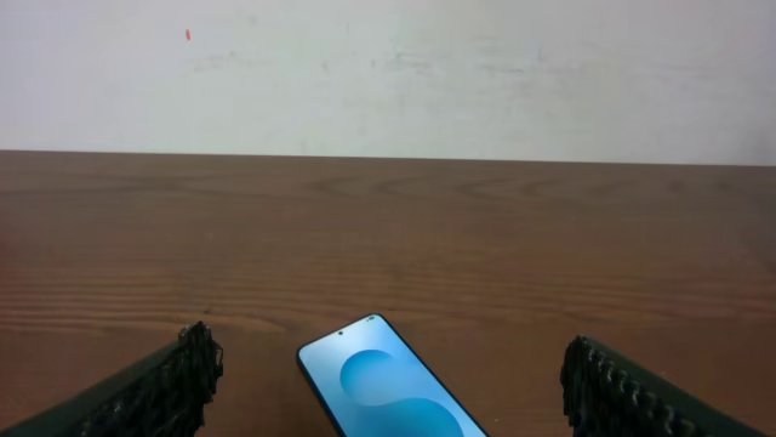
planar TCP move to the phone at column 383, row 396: Left by 0.2 inches and down by 5.9 inches.
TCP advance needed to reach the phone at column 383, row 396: 4.4 inches.
